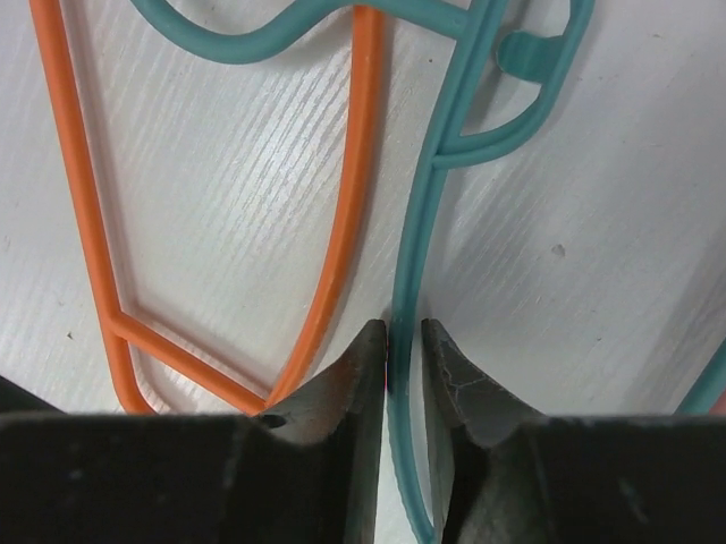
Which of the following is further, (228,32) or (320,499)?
(228,32)

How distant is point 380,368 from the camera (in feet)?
0.41

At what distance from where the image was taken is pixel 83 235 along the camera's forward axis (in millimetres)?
161

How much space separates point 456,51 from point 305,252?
71 millimetres

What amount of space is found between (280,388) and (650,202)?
0.12 m

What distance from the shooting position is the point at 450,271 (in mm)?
145

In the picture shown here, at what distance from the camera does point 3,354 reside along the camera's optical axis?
19.0 centimetres

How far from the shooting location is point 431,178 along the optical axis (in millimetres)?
132

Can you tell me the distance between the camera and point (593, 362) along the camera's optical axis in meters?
0.14

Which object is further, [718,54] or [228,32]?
[228,32]

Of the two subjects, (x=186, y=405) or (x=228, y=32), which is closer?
(x=228, y=32)

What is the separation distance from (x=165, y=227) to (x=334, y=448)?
123 millimetres

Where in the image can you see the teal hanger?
[416, 249]

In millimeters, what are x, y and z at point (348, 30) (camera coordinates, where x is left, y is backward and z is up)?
(3, -129, 64)

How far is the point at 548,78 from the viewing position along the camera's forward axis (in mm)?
119

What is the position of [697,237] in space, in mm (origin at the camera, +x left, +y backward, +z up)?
(-92, -127, 10)

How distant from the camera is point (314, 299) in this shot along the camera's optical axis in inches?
6.00

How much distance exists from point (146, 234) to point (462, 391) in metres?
0.12
